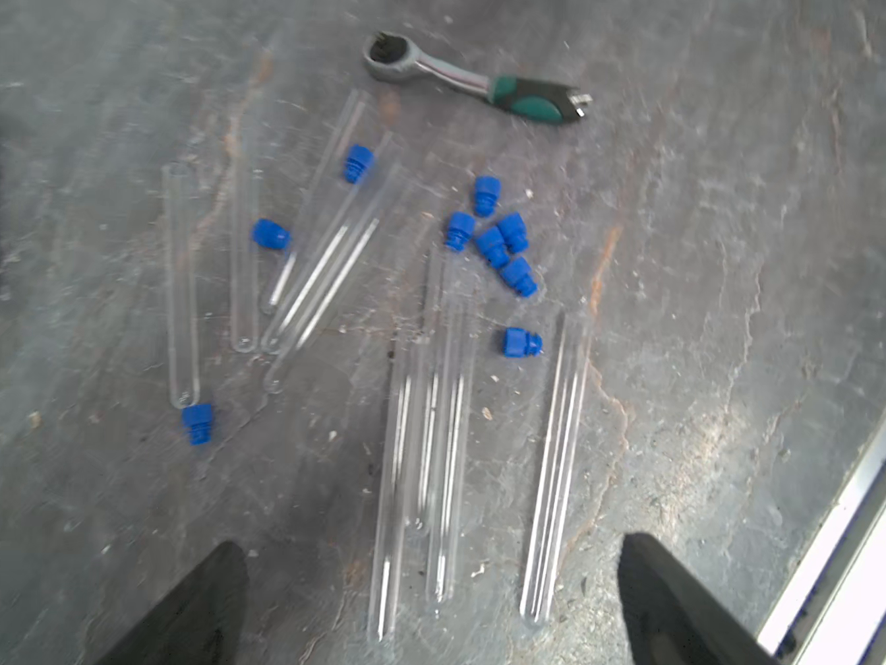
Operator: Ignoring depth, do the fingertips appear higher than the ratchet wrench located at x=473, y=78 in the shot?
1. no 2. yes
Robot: 1.
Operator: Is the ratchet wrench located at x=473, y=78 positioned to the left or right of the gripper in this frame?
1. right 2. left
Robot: 1.
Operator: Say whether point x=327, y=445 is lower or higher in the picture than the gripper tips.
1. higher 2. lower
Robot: 1.
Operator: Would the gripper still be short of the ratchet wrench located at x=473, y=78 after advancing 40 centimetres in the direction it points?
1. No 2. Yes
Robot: 1.
